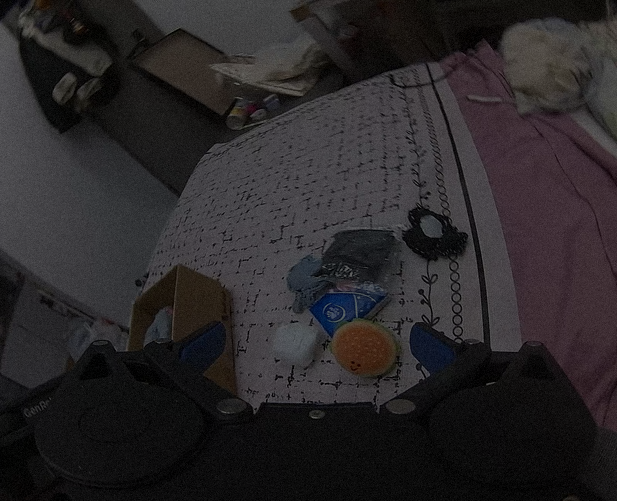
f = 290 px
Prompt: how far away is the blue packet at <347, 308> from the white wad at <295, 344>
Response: about 2.5 in

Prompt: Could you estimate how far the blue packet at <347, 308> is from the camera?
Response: about 10.8 in

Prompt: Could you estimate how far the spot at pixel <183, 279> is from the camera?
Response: about 13.4 in

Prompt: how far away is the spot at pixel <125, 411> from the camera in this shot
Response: about 1.8 in

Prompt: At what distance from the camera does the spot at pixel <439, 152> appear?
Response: about 13.4 in

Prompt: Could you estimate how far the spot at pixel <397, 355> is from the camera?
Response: about 9.9 in

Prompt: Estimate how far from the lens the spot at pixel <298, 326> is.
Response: about 11.3 in

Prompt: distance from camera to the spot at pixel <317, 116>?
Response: about 21.2 in

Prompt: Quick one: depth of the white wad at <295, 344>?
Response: about 10.8 in

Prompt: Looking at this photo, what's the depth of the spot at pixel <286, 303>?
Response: about 13.4 in

